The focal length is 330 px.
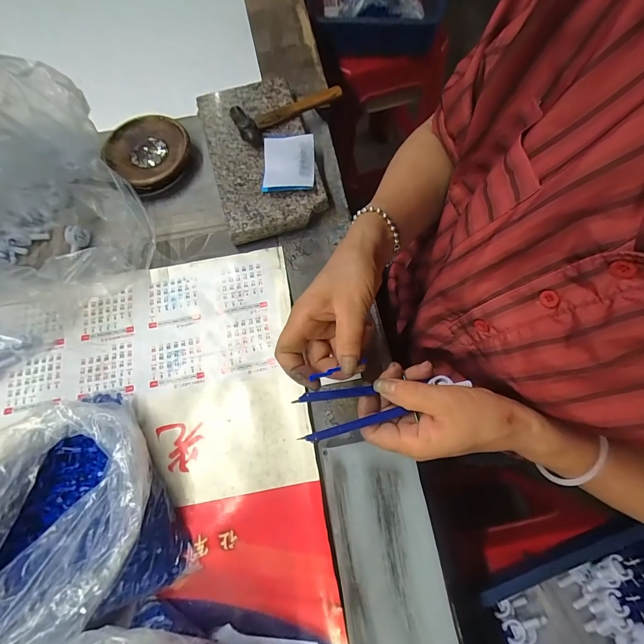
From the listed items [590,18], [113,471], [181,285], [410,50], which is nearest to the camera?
[590,18]

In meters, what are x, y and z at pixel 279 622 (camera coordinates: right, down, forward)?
(-0.039, 0.275, 0.305)

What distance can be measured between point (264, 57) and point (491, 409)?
0.60 meters

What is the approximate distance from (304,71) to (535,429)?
0.58m

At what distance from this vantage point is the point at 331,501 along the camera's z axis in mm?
329

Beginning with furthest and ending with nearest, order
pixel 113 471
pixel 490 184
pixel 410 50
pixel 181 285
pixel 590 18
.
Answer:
pixel 410 50
pixel 181 285
pixel 113 471
pixel 490 184
pixel 590 18

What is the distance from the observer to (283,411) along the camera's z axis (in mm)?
361

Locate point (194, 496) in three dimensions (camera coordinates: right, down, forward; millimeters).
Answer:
(-130, 178, 339)

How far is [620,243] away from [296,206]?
319 mm

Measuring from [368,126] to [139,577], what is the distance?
4.551 feet

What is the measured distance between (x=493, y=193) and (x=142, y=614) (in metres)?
0.47

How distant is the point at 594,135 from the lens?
0.645 ft

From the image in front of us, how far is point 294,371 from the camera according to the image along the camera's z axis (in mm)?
271

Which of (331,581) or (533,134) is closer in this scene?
(533,134)

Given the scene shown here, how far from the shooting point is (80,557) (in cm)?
27.3

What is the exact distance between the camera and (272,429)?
0.36 meters

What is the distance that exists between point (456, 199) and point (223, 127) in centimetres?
33.8

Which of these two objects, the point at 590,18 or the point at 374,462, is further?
the point at 374,462

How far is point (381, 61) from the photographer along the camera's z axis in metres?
0.73

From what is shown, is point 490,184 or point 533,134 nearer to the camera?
point 533,134

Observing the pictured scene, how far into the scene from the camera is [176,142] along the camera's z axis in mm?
462

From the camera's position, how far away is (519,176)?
0.765 ft

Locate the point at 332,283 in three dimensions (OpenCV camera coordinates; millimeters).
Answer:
(8, -30, 266)
